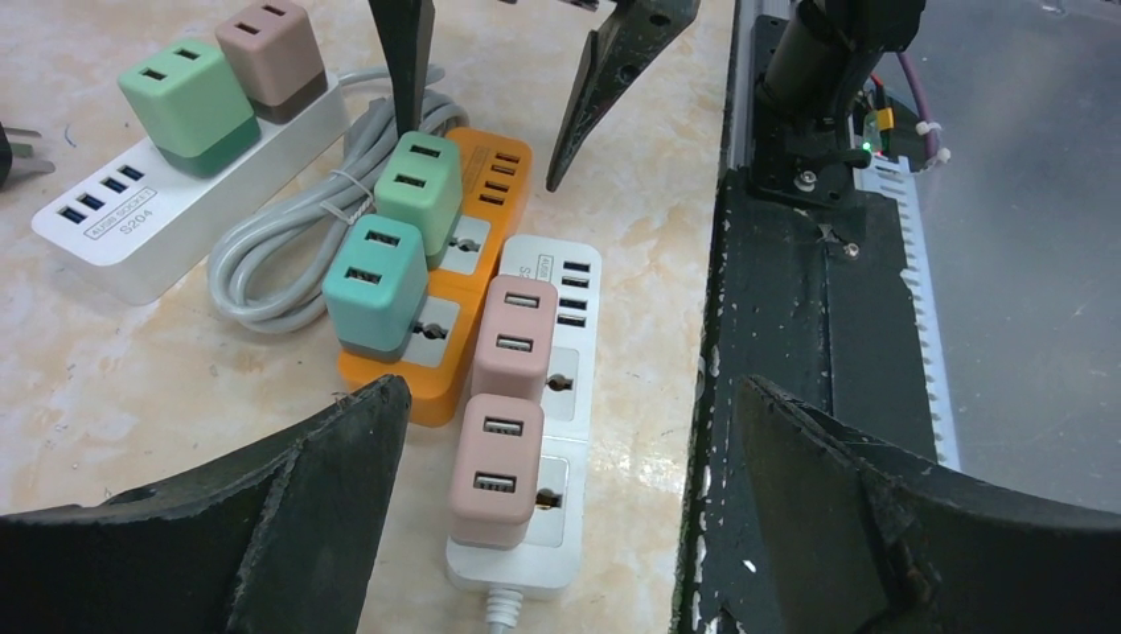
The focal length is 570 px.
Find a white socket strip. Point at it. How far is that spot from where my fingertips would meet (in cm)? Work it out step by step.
Where the fingertips would meet: at (569, 391), depth ≈ 14.9 cm
White socket strip: at (150, 217), depth ≈ 25.6 cm
Ahead = object depth - fingertip depth = 25.6 - 14.9 = 10.7 cm
Right of the fingertips ≈ -19.0 cm
Down from the fingertips ≈ -6.4 cm
Distance = √(ahead² + right² + down²) = √(10.7² + (-19.0)² + (-6.4)²) = 22.7 cm
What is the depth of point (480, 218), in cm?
28.2
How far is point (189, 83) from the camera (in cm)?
24.0
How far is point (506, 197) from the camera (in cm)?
29.2
